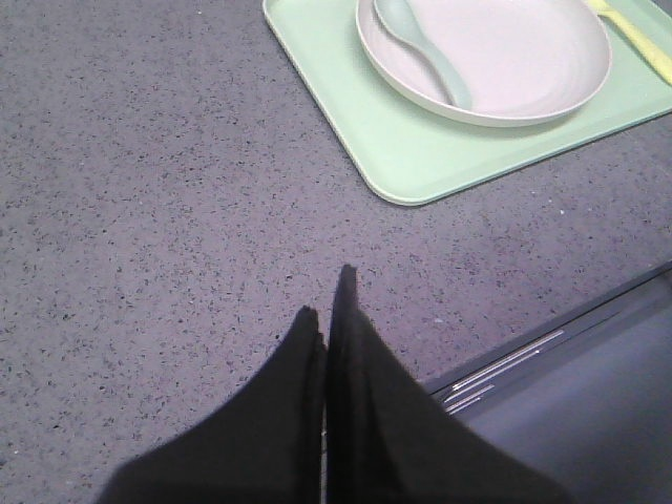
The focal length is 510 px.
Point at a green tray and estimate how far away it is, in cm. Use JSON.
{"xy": [416, 156], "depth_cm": 40.4}
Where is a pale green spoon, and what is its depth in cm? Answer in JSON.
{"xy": [402, 21], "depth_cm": 48.3}
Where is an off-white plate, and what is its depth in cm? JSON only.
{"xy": [530, 58], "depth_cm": 47.7}
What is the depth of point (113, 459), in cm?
27.8
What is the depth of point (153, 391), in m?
0.30
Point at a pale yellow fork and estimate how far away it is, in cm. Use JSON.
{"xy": [656, 58], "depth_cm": 48.8}
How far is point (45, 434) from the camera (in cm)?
28.1
